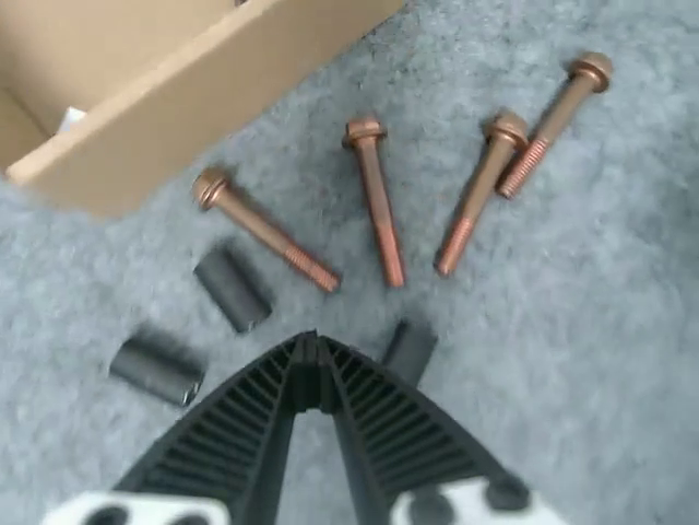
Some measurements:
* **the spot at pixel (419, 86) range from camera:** 23.2 cm
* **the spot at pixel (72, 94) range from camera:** 22.5 cm
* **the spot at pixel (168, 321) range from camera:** 21.8 cm
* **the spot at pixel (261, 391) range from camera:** 10.3 cm
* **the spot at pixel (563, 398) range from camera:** 21.9 cm
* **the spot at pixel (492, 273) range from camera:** 22.4 cm
